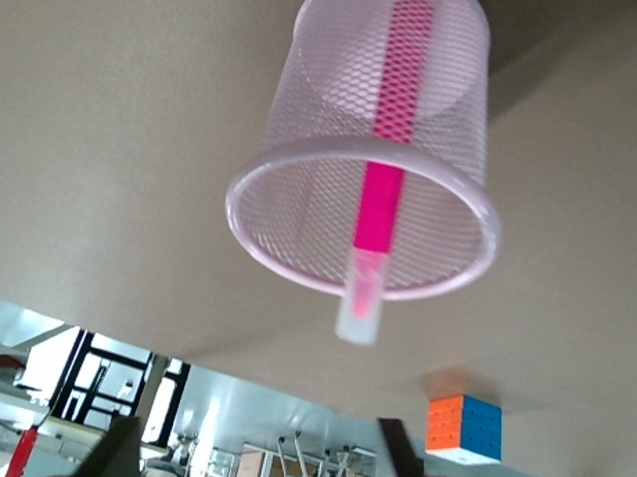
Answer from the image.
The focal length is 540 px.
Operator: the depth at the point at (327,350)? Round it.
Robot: 22 in
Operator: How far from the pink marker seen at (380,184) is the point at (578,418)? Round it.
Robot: 22 in
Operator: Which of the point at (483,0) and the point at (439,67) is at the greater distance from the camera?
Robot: The point at (483,0)
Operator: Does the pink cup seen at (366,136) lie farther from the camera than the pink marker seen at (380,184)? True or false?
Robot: False
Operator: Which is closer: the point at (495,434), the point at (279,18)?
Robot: The point at (279,18)
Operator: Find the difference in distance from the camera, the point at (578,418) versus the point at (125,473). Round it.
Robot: 19 in
